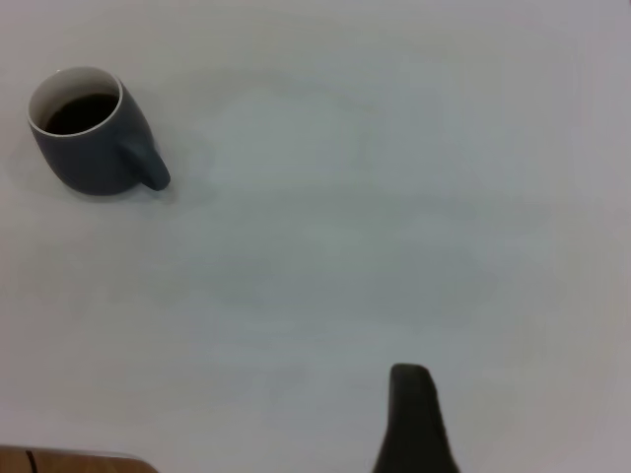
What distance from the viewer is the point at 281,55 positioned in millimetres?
638

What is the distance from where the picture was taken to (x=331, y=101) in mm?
608

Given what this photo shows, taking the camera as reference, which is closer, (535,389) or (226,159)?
(535,389)

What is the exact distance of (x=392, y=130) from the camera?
1.933 ft

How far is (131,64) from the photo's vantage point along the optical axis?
2.077 ft

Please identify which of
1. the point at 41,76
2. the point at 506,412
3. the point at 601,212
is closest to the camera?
the point at 506,412

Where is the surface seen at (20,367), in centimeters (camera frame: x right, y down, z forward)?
(-22.9, 9.9, 47.7)

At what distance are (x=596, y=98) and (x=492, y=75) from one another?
10.4 centimetres

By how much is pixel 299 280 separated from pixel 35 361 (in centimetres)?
21.9

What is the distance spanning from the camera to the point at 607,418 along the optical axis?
455 mm

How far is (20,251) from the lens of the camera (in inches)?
20.78

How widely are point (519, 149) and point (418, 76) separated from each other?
0.13 metres

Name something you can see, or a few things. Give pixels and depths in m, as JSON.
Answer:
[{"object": "cup", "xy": [93, 159], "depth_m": 0.505}]

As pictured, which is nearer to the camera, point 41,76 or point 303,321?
point 303,321

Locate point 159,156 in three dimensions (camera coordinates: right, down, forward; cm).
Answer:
(-13.4, -7.6, 53.4)

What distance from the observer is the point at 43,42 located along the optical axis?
0.65m

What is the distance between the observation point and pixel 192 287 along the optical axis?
509 millimetres

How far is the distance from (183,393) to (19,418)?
4.87 inches
